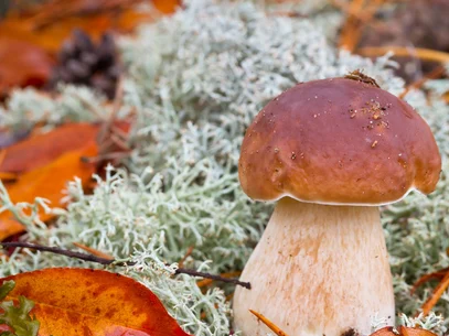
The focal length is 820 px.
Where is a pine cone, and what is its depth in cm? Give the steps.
Location: (88, 63)
Edges: (57, 55), (120, 71)
Span in the image = sqrt((120 - 57)^2 + (71 - 55)^2) = 65 px
Physical span: about 3.7 cm
Depth = focal length * physical span / span in the image = 820 * 3.7 / 65 = 46.7 cm
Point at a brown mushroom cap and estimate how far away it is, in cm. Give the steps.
Location: (339, 147)
Edges: (242, 147), (436, 147)
Span in the image = 436 - 242 = 194 px
Physical span: about 5.5 cm
Depth = focal length * physical span / span in the image = 820 * 5.5 / 194 = 23.2 cm
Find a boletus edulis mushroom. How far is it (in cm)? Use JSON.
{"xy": [328, 208], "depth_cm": 24.7}
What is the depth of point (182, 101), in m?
0.325
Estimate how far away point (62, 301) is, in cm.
23.5
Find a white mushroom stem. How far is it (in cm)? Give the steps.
Location: (318, 277)
Edges: (235, 328), (383, 232)
Span in the image = sqrt((383 - 235)^2 + (328 - 232)^2) = 176 px
Physical span: about 5.3 cm
Depth = focal length * physical span / span in the image = 820 * 5.3 / 176 = 24.7 cm
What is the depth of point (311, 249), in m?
0.249
